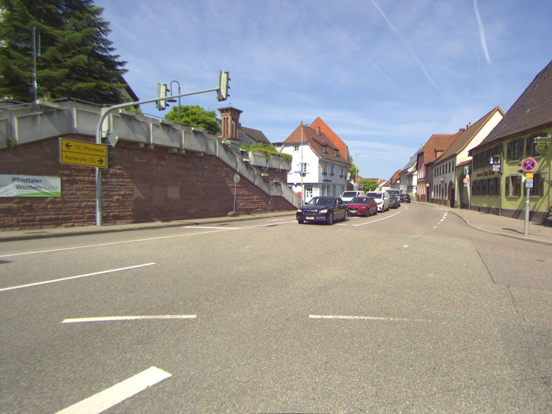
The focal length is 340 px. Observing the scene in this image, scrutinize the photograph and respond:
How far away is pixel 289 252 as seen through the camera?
8695 mm

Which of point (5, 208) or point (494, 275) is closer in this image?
point (494, 275)

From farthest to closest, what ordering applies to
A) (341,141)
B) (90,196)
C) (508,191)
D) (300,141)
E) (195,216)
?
(341,141) > (300,141) > (508,191) > (195,216) > (90,196)

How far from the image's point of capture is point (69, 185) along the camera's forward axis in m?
15.2

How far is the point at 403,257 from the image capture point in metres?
8.25

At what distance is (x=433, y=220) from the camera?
20349mm

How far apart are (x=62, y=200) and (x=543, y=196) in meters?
26.7

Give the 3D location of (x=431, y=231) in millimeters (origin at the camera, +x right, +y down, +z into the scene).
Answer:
(6789, 1034, 14501)

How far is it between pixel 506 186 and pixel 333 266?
956 inches

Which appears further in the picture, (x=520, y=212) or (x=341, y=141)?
(x=341, y=141)

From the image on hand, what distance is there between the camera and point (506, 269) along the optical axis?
7146mm

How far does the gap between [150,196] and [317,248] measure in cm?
1264

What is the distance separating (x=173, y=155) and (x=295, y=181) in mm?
26205

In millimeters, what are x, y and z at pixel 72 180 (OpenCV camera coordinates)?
(-8728, -1091, 15168)

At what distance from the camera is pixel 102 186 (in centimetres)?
1629

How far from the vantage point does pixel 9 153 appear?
1348cm

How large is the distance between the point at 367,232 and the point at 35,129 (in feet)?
45.4

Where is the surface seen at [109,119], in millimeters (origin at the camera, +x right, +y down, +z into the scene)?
(-7532, -3824, 15920)

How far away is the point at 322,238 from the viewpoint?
37.0 feet

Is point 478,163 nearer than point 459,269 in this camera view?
No

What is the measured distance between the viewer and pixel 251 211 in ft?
88.7

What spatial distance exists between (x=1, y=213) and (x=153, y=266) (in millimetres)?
10298

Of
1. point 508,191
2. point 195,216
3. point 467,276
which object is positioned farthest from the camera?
point 508,191
